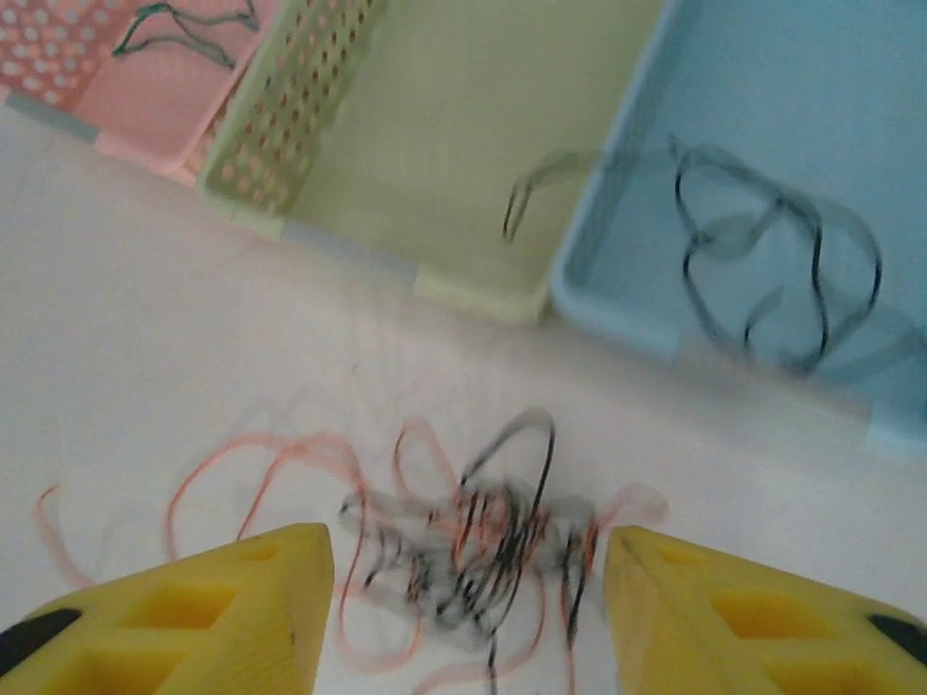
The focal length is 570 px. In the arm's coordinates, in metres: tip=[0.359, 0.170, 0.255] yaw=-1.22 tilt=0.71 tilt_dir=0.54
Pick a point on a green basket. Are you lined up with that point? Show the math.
Green basket: at (449, 145)
Spot straight below the gripper: (533, 502)
Gap right in the image ≈ -0.050 m
Gap up in the image ≈ 0.230 m
Image right, in the arm's axes = (cos(yaw), sin(yaw)) = (cos(-1.22), sin(-1.22)) = (0.344, -0.939)
Image up, in the arm's axes = (-sin(yaw), cos(yaw)) = (0.939, 0.344)
Move = gap right × image right + gap up × image up = -0.050 × (0.344, -0.939) + 0.230 × (0.939, 0.344) = (0.199, 0.126) m
Goal = tip + move = (0.359, 0.170) + (0.199, 0.126) = (0.558, 0.296) m
Length of the move = √(0.199² + 0.126²) = 0.236 m
Lined up (within 0.02 m)? 0.236 ≥ 0.02, so no
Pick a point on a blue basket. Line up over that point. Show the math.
Blue basket: at (753, 87)
Spot straight below the gripper: (533, 502)
Gap right in the image ≈ 0.142 m
Gap up in the image ≈ 0.248 m
Image right, in the arm's axes = (cos(yaw), sin(yaw)) = (cos(-1.22), sin(-1.22)) = (0.344, -0.939)
Image up, in the arm's axes = (-sin(yaw), cos(yaw)) = (0.939, 0.344)
Move = gap right × image right + gap up × image up = 0.142 × (0.344, -0.939) + 0.248 × (0.939, 0.344) = (0.282, -0.048) m
Goal = tip + move = (0.359, 0.170) + (0.282, -0.048) = (0.641, 0.122) m
Length of the move = √(0.282² + (-0.048)²) = 0.286 m
Lined up before the move (within 0.02 m)? 0.286 ≥ 0.02, so no
